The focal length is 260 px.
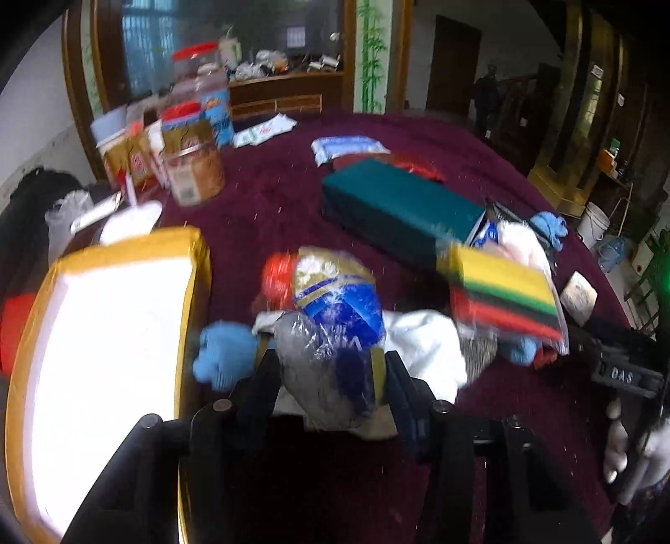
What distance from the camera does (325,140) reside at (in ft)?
1.284

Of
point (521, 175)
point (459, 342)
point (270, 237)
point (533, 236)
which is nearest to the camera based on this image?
point (459, 342)

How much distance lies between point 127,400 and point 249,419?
146 millimetres

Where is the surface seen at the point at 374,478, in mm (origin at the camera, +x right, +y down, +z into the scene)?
(26, 116, 123)

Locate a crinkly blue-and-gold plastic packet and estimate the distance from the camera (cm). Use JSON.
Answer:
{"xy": [335, 322], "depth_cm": 11.0}

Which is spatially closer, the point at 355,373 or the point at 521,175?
the point at 355,373

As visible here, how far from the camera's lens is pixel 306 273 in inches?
4.78

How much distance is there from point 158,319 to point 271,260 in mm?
102

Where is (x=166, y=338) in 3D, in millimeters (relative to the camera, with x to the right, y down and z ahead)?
(-121, 37, 159)

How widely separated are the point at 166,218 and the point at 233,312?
0.657 feet

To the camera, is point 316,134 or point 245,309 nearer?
point 245,309

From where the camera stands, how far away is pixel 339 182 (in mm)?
226

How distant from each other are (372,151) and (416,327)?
0.332 meters

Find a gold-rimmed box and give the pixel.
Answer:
(109, 356)

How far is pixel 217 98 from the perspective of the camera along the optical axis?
31.7 centimetres

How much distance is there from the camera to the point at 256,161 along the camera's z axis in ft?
1.219

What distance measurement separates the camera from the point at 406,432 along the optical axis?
2.97 inches

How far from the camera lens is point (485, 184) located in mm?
352

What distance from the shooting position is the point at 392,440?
139 mm

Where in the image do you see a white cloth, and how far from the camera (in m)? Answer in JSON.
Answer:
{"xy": [427, 347], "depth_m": 0.122}
